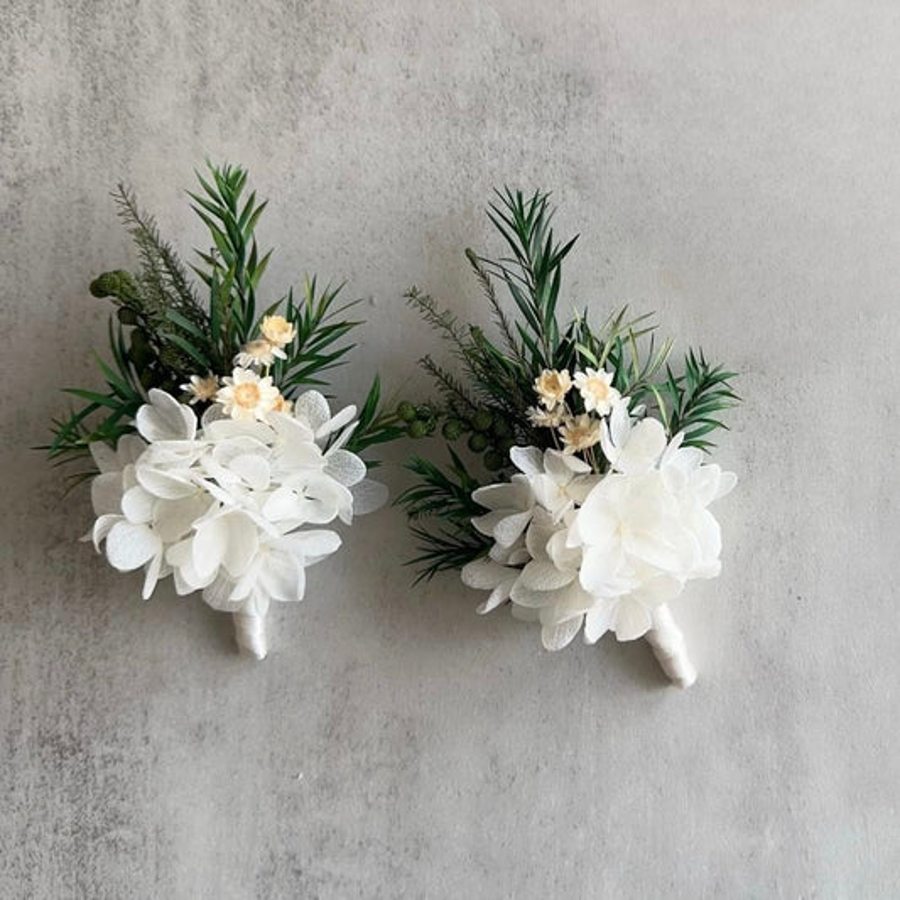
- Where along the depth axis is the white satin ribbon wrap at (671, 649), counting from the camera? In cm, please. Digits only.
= 39
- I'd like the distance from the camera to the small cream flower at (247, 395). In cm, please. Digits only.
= 36
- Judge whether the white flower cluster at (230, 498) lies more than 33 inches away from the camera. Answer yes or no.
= no
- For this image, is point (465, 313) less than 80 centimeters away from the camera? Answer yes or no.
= yes
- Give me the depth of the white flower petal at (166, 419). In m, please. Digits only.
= 0.37
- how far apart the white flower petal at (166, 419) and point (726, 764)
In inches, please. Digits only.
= 7
